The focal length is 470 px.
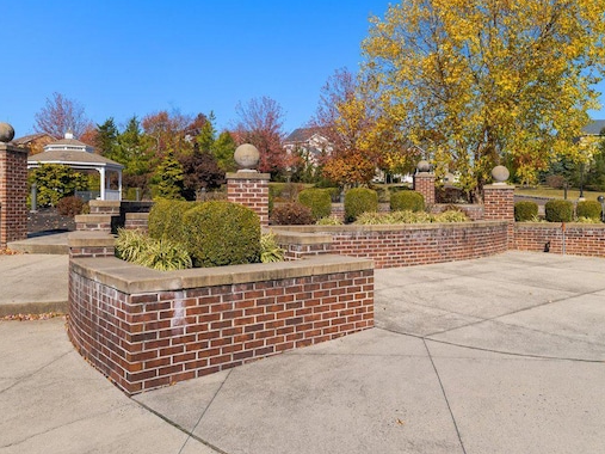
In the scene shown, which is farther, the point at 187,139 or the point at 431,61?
the point at 187,139

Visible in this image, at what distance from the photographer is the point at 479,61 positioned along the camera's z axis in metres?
17.5

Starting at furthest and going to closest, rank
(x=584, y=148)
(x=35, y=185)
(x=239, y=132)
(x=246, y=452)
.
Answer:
(x=239, y=132) → (x=35, y=185) → (x=584, y=148) → (x=246, y=452)

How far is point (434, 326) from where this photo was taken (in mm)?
5472

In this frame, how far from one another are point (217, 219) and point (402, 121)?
15821 mm

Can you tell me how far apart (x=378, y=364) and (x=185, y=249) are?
2.24 metres

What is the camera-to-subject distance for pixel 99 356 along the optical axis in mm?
4219

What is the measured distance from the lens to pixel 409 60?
18.2 meters

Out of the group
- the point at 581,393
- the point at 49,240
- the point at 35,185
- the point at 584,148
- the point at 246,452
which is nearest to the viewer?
the point at 246,452

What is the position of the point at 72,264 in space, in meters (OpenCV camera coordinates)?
(-2.54, 0.41, 5.07)

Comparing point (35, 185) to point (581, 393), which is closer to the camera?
point (581, 393)

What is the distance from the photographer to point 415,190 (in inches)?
790

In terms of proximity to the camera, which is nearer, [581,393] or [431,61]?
[581,393]

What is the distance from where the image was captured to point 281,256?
5.57m

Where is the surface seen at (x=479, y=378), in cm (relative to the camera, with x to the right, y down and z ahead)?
(144, 123, 396)

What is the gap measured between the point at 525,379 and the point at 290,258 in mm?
2859

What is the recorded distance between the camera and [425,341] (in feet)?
16.2

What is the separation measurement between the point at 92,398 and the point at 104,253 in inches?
79.5

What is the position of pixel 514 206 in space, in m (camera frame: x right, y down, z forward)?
(6.63, -0.67, 14.99)

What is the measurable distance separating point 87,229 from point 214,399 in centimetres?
485

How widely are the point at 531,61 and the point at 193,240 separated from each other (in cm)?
1581

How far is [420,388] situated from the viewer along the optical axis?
3.76 metres

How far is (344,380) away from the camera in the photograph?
12.9 ft
